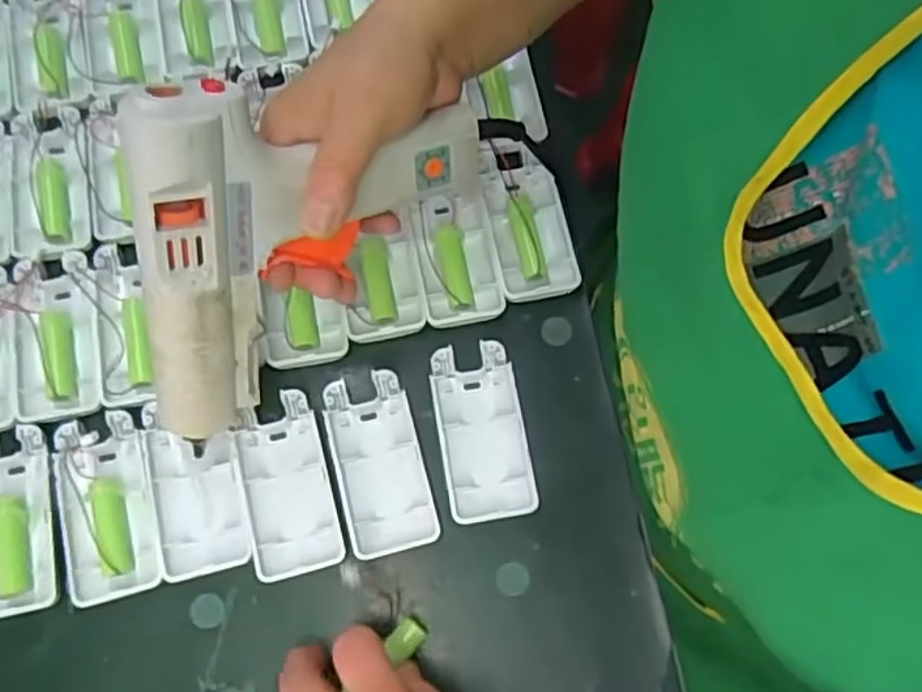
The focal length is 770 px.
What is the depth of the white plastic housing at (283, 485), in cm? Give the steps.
Edge pixels: (282, 390), (320, 569)
True size: about 9.7 cm
Size in pixels = sqrt((320 - 282)^2 + (569 - 390)^2) = 183 px
Depth = focal length * true size / size in pixels = 770 * 9.7 / 183 = 40.8 cm
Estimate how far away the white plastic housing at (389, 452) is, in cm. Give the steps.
Edge pixels: (343, 378), (387, 555)
True size: about 9.7 cm
Size in pixels = sqrt((387 - 343)^2 + (555 - 378)^2) = 182 px
Depth = focal length * true size / size in pixels = 770 * 9.7 / 182 = 41.0 cm
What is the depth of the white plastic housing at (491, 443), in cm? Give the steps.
Edge pixels: (480, 339), (510, 517)
True size: about 9.7 cm
Size in pixels = sqrt((510 - 480)^2 + (517 - 339)^2) = 181 px
Depth = focal length * true size / size in pixels = 770 * 9.7 / 181 = 41.3 cm
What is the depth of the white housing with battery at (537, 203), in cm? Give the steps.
Edge pixels: (507, 138), (541, 299)
True size: about 9.6 cm
Size in pixels = sqrt((541 - 507)^2 + (299 - 138)^2) = 165 px
Depth = focal length * true size / size in pixels = 770 * 9.6 / 165 = 44.8 cm
